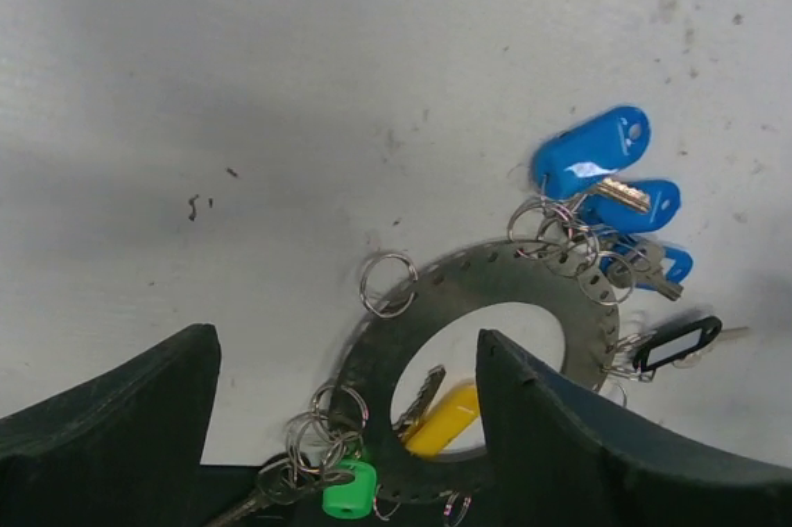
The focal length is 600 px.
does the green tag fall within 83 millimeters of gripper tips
No

